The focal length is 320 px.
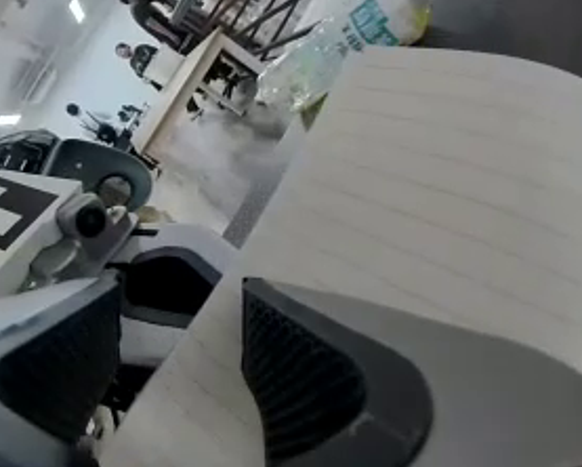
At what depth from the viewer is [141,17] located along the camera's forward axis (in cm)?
184.3

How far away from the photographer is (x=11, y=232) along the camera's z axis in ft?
0.381

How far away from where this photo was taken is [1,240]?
0.364 feet

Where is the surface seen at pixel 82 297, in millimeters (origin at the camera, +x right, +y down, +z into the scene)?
(-53, 20, 75)

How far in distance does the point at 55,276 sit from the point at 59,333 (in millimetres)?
87

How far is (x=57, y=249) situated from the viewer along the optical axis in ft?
0.439

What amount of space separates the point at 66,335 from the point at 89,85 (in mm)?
5922

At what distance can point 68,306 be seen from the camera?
69 millimetres

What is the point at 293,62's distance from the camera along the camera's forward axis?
30.6 centimetres

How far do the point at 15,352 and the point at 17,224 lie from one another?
11.0cm

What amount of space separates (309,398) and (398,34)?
0.845 feet

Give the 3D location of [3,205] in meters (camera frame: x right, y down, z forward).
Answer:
(-0.149, -0.004, 0.125)

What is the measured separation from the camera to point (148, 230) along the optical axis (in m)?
0.172

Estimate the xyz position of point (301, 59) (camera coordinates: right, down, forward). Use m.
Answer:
(0.019, -0.172, 0.297)

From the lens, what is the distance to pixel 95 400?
8.2 centimetres

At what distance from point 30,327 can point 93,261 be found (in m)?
0.100

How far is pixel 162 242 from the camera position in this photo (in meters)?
0.164
